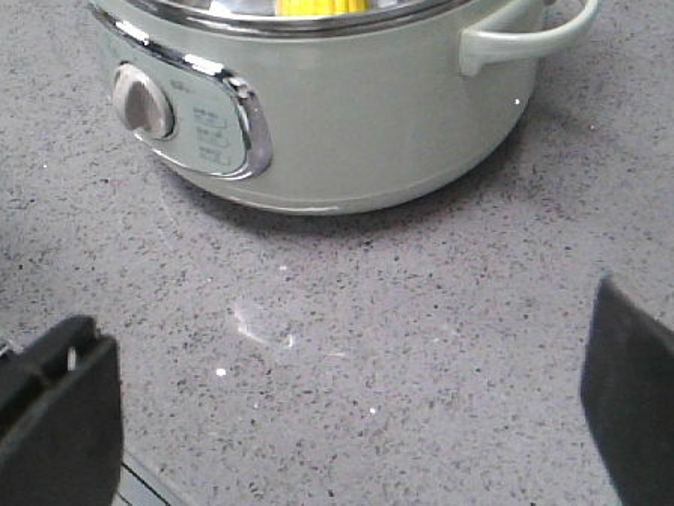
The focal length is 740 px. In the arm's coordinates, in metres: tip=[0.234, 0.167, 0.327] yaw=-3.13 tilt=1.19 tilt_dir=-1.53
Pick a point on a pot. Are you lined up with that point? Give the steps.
Pot: at (339, 109)
Spot straight below the gripper: below the image
Offset right in the image ≈ -0.009 m
Offset up in the image ≈ 0.193 m
Image right, in the arm's axes = (cos(yaw), sin(yaw)) = (cos(-3.13), sin(-3.13)) = (-1.000, -0.012)
Image up, in the arm's axes = (-sin(yaw), cos(yaw)) = (0.012, -1.000)
Move = offset right * image right + offset up * image up = -0.009 * (-1.000, -0.012) + 0.193 * (0.012, -1.000) = (0.011, -0.193) m
Goal = tip + move = (0.234, 0.167) + (0.011, -0.193) = (0.245, -0.026) m
Length of the move = sqrt(0.011^2 + (-0.193)^2) = 0.193 m
Lined up (within 0.02 m)? 0.193 >= 0.02, so no
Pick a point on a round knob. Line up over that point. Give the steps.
Round knob: at (142, 106)
Spot straight below the gripper: below the image
Offset right in the image ≈ -0.104 m
Offset up in the image ≈ 0.215 m
Image right, in the arm's axes = (cos(yaw), sin(yaw)) = (cos(-3.13), sin(-3.13)) = (-1.000, -0.012)
Image up, in the arm's axes = (-sin(yaw), cos(yaw)) = (0.012, -1.000)
Move = offset right * image right + offset up * image up = -0.104 * (-1.000, -0.012) + 0.215 * (0.012, -1.000) = (0.107, -0.214) m
Goal = tip + move = (0.234, 0.167) + (0.107, -0.214) = (0.341, -0.047) m
Length of the move = sqrt(0.107^2 + (-0.214)^2) = 0.239 m
Lined up before moving (within 0.02 m)? 0.239 >= 0.02, so no
